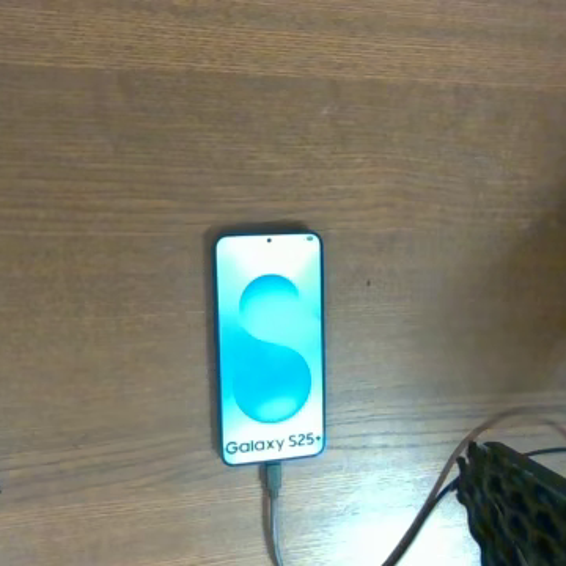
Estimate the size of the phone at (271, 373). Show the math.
Physical size ≈ 15.5 cm
Edges: (268, 235), (273, 460)
Size in the image = sqrt((273 - 268)^2 + (460 - 235)^2) = 225 px
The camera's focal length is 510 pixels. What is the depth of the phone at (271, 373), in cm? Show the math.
Distance = focal length * physical size / size in the image = 510 * 15.5 / 225 = 35.1 cm
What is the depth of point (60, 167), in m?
0.32
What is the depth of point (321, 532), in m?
0.38
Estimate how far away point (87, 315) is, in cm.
32.8
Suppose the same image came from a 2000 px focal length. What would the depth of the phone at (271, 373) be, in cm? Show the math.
Distance = focal length * physical size / size in the image = 2000 * 15.5 / 225 = 137.8 cm
